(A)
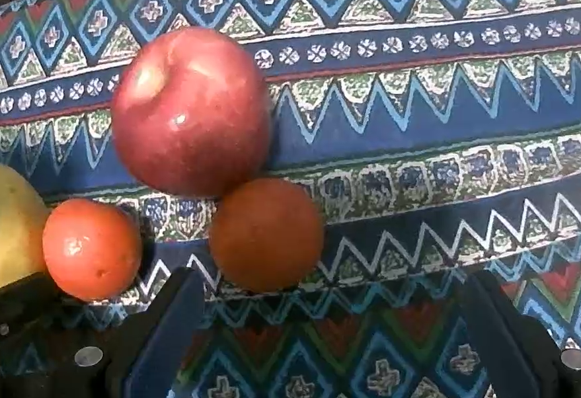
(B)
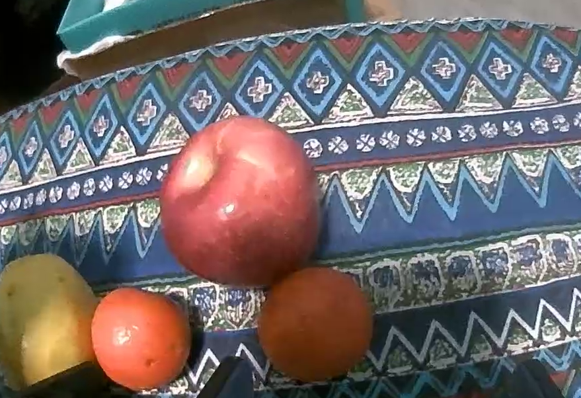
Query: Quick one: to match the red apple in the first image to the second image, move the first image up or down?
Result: down
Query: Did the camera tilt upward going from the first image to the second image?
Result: yes
